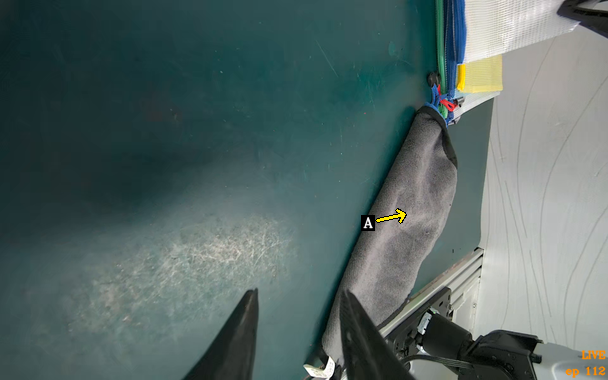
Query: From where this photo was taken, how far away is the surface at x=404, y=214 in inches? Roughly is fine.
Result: The image puts the surface at x=404, y=214 at a depth of 11 inches.
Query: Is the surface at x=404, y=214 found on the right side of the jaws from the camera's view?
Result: Yes.
